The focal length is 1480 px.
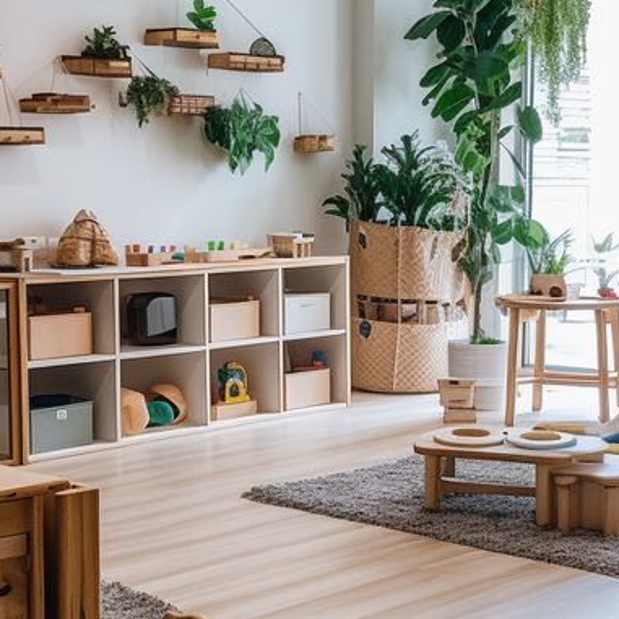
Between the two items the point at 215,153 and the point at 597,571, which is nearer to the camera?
the point at 597,571

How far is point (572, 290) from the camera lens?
7309 mm

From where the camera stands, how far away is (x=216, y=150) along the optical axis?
294 inches

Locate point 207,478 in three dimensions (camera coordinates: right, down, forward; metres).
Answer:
(-0.40, 0.67, 5.79)

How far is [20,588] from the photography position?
3210 millimetres

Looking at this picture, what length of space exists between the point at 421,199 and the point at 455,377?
973 mm

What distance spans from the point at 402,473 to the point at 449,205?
252 centimetres

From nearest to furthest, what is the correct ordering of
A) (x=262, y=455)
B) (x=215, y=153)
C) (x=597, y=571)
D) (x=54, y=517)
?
1. (x=54, y=517)
2. (x=597, y=571)
3. (x=262, y=455)
4. (x=215, y=153)

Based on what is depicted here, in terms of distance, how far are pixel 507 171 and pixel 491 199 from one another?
2.60 ft

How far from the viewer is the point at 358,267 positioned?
8.07 metres

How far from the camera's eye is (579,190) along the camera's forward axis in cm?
850

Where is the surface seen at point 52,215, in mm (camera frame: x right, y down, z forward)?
(-1173, -430, 6755)

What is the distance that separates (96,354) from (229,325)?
84 cm

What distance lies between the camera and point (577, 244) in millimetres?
8490

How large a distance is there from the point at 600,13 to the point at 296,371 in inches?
108

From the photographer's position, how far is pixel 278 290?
7.23 m

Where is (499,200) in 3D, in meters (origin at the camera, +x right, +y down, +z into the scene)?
(1.03, -0.59, 8.04)

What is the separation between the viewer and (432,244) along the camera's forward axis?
782 cm

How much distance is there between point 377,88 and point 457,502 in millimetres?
3475

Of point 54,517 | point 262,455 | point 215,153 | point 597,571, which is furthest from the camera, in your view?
point 215,153

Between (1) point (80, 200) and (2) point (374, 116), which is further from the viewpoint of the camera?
(2) point (374, 116)

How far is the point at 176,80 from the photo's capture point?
287 inches
